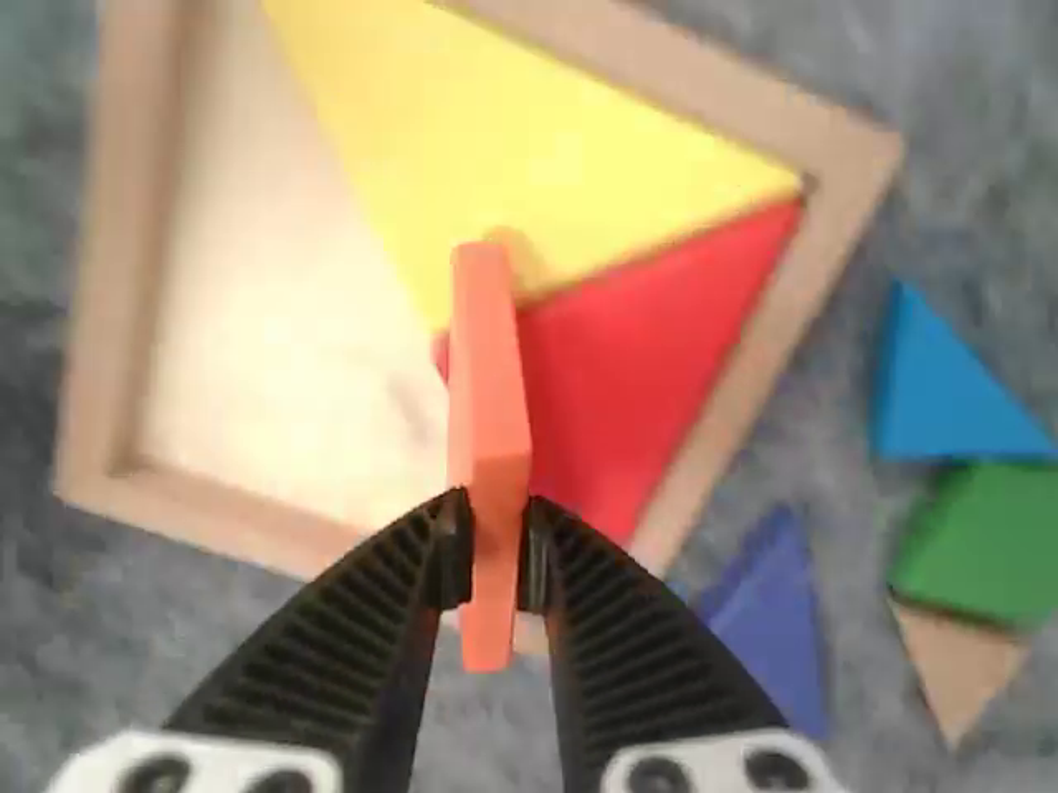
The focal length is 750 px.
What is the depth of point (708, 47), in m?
0.113
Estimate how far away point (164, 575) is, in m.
0.165
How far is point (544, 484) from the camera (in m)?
0.143
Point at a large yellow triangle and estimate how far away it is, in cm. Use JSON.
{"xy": [514, 149], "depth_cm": 11.9}
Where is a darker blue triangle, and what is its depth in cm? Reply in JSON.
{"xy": [769, 603], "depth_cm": 16.0}
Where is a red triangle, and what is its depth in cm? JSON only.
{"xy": [645, 365], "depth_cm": 13.2}
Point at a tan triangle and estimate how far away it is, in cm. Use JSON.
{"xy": [959, 663], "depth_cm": 16.8}
